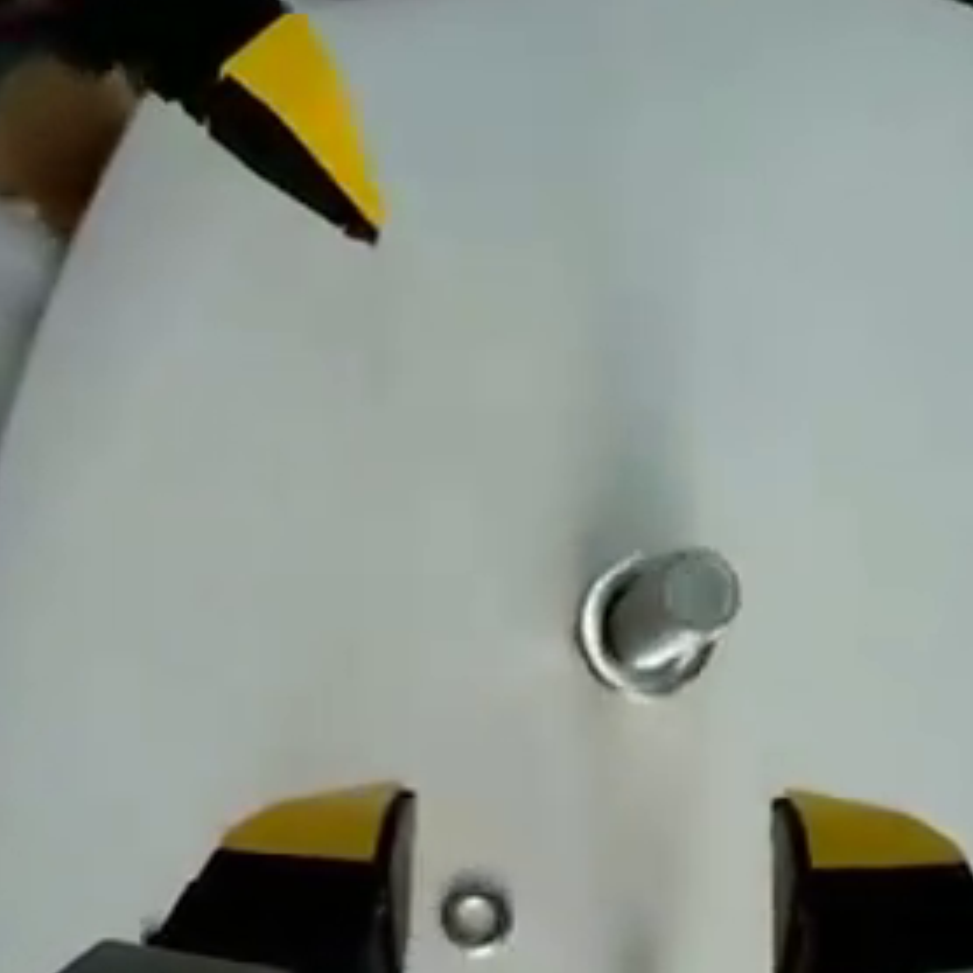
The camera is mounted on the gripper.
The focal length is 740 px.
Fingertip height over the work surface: 0.062 m.
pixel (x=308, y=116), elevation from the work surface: 0.105 m.
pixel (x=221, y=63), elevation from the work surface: 0.115 m.
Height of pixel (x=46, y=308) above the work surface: 0.000 m.
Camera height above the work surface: 0.200 m.
